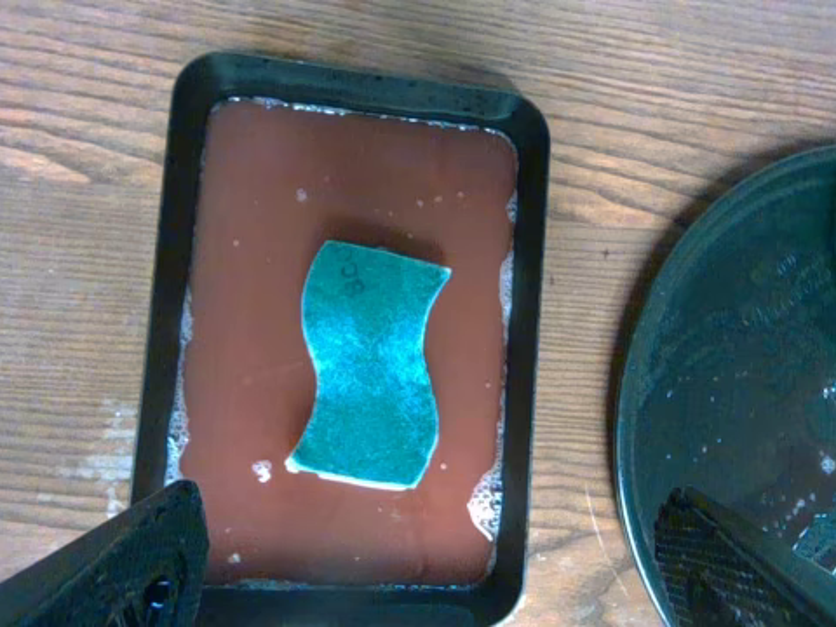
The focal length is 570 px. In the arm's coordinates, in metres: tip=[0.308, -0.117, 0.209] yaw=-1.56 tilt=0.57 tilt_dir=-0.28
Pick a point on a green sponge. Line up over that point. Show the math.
Green sponge: pixel (373, 363)
Spot straight below the gripper: (361, 414)
Error right in the picture ≈ 0.006 m
Error up in the picture ≈ 0.026 m
Picture right, in the arm's axes = (cos(yaw), sin(yaw)) = (cos(-1.56), sin(-1.56)) = (0.011, -1.000)
Picture up, in the arm's axes = (-sin(yaw), cos(yaw)) = (1.000, 0.011)
Move = error right × picture right + error up × picture up = 0.006 × (0.011, -1.000) + 0.026 × (1.000, 0.011) = (0.026, -0.006) m
Goal = tip + move = (0.308, -0.117) + (0.026, -0.006) = (0.334, -0.123) m
Distance to move = √(0.026² + (-0.006)²) = 0.027 m
Lined up before the move (within 0.02 m)? 0.027 ≥ 0.02, so no
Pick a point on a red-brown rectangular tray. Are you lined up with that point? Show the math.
Red-brown rectangular tray: pixel (235, 262)
Spot straight below the gripper: (361, 414)
Error right in the picture ≈ -0.066 m
Error up in the picture ≈ 0.079 m
Picture right, in the arm's axes = (cos(yaw), sin(yaw)) = (cos(-1.56), sin(-1.56)) = (0.011, -1.000)
Picture up, in the arm's axes = (-sin(yaw), cos(yaw)) = (1.000, 0.011)
Move = error right × picture right + error up × picture up = -0.066 × (0.011, -1.000) + 0.079 × (1.000, 0.011) = (0.078, 0.067) m
Goal = tip + move = (0.308, -0.117) + (0.078, 0.067) = (0.386, -0.050) m
Distance to move = √(0.078² + 0.067²) = 0.103 m
Lined up (within 0.02 m)? 0.103 ≥ 0.02, so no
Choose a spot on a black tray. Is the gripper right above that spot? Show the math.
Black tray: pixel (742, 349)
Spot straight below the gripper: (361, 414)
Error right in the picture ≈ 0.228 m
Error up in the picture ≈ 0.037 m
Picture right, in the arm's axes = (cos(yaw), sin(yaw)) = (cos(-1.56), sin(-1.56)) = (0.011, -1.000)
Picture up, in the arm's axes = (-sin(yaw), cos(yaw)) = (1.000, 0.011)
Move = error right × picture right + error up × picture up = 0.228 × (0.011, -1.000) + 0.037 × (1.000, 0.011) = (0.040, -0.228) m
Goal = tip + move = (0.308, -0.117) + (0.040, -0.228) = (0.348, -0.345) m
Distance to move = √(0.040² + (-0.228)²) = 0.231 m
Lined up (within 0.02 m)? 0.231 ≥ 0.02, so no
